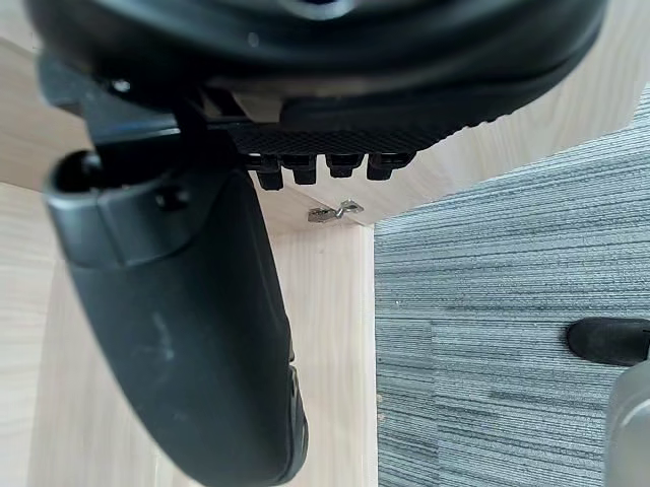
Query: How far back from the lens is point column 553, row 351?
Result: 49.5 centimetres.
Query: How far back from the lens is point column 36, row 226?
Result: 47.2 centimetres.
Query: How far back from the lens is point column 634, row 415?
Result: 20.5 centimetres.
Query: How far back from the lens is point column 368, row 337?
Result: 63.5 centimetres.
